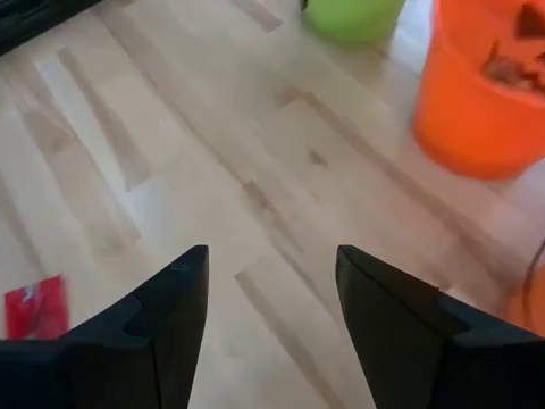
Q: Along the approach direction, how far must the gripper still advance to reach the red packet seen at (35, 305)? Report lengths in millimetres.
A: around 169mm
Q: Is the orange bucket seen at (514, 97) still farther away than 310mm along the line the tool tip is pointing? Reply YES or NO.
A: NO
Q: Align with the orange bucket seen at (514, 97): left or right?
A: right
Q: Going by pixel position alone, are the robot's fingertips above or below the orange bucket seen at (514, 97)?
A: below
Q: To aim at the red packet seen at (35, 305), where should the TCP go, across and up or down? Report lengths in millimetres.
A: 192mm to the left, 137mm down
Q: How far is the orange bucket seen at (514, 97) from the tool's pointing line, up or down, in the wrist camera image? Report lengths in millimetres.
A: 39mm up
